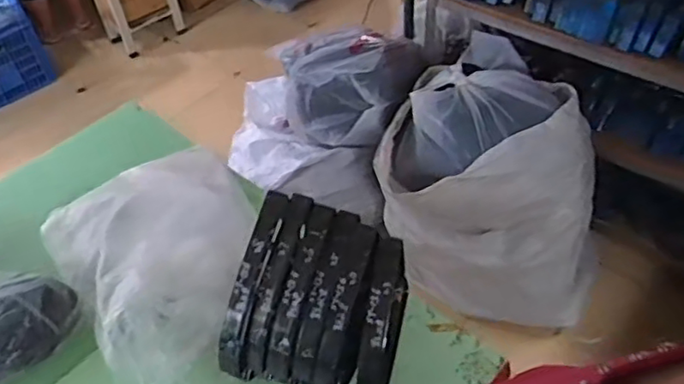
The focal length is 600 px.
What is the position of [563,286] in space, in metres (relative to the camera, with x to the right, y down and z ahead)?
(0.611, 0.261, 1.653)

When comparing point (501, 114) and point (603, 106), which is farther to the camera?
point (603, 106)

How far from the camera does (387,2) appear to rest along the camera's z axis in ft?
8.379

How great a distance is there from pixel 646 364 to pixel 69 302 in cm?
98.9

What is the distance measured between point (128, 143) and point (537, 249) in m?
1.078

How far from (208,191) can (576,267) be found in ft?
3.419

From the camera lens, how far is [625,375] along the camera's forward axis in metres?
0.216

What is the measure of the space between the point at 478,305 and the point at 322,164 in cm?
66.5

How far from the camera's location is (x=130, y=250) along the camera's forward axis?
1018 mm

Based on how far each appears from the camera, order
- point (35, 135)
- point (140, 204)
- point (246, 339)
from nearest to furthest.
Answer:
point (246, 339) < point (140, 204) < point (35, 135)

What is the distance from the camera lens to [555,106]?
1.593m

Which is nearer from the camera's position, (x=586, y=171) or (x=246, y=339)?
(x=246, y=339)

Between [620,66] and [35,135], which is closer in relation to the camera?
[620,66]

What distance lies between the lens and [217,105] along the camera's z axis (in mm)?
2664

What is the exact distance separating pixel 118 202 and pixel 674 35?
1283 millimetres

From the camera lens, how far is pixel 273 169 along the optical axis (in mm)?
2025

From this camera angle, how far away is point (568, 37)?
1.561 m

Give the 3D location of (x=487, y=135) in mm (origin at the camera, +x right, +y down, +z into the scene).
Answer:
(380, -147, 1570)

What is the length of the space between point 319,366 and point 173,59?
7.505ft

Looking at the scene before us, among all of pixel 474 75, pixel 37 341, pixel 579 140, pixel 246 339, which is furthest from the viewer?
pixel 474 75

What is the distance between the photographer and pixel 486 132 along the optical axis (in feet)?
5.150

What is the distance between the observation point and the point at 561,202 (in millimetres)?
1531

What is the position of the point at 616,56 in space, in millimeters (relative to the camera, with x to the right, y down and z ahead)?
(694, -343, 1514)
